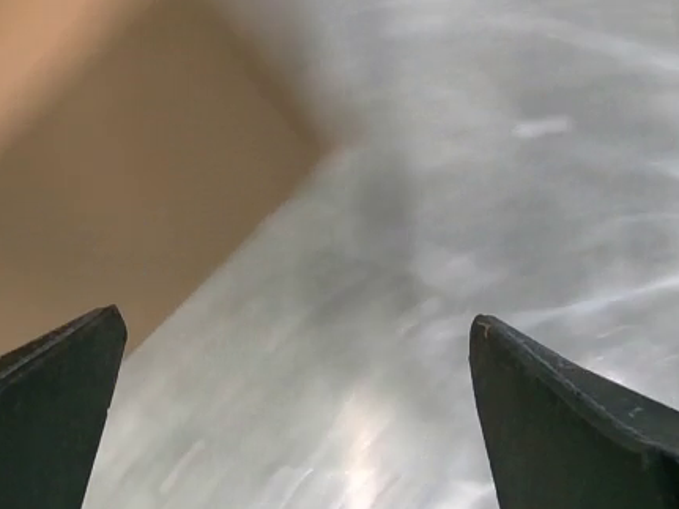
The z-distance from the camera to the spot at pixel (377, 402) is 11.8 inches.
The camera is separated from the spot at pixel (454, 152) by 11.9 inches.
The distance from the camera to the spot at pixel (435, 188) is 11.9 inches.
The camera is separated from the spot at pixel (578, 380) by 4.0 inches.
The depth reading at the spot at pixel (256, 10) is 12.8 inches.
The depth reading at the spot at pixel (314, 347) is 12.0 inches.
